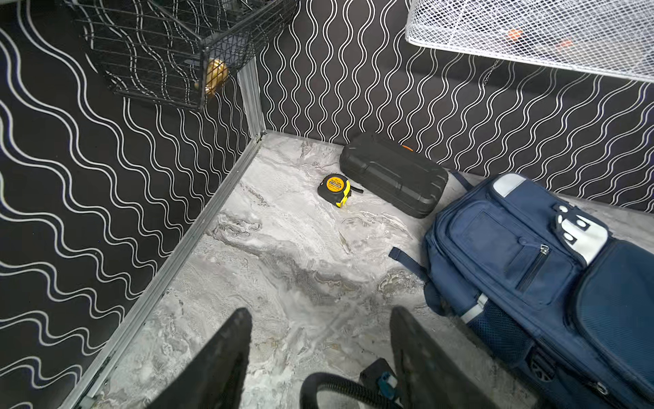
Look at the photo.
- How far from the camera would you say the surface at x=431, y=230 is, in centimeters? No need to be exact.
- ~45 cm
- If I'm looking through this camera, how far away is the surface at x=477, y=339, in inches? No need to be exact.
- ~15 in
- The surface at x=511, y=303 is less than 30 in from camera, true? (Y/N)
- Y
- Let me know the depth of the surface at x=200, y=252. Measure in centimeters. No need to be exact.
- ~46 cm
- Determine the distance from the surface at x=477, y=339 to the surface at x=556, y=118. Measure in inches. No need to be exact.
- ~20 in
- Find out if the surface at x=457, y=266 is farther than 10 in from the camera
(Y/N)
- Y
